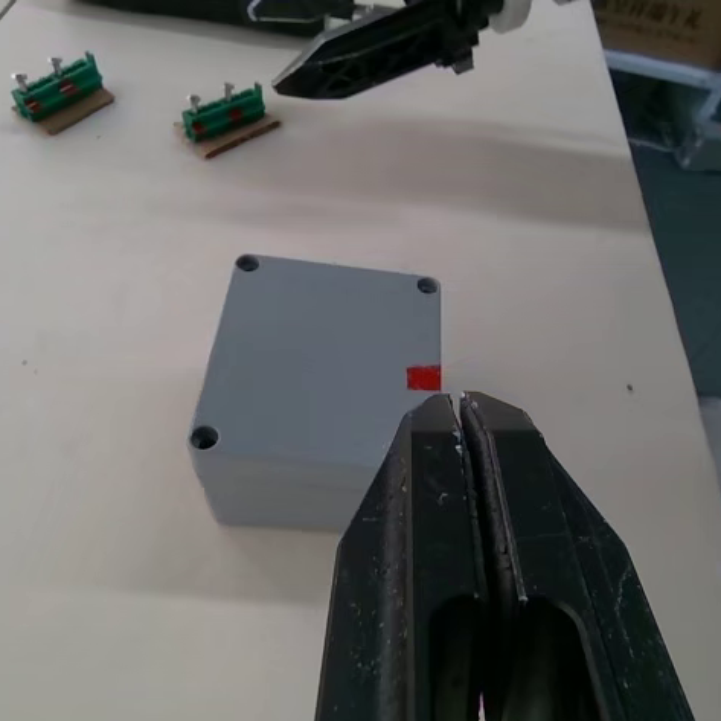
Query: What gripper opening do I need for the lid at (330, 343)? I need it in cm. Roughly is fine.
Result: 7 centimetres
